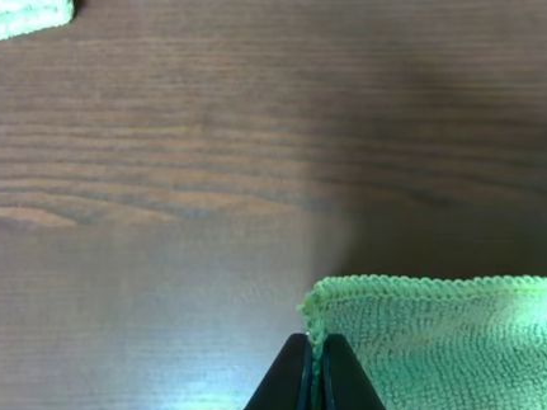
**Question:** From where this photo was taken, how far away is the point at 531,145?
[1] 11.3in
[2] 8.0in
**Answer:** 1

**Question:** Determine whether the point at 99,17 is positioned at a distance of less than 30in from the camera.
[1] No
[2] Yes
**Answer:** 2

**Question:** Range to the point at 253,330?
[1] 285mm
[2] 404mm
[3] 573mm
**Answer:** 1

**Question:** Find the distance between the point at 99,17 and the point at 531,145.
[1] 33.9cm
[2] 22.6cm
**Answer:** 1

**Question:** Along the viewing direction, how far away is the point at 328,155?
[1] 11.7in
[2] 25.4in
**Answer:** 1

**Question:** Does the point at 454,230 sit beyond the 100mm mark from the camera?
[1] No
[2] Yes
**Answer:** 2

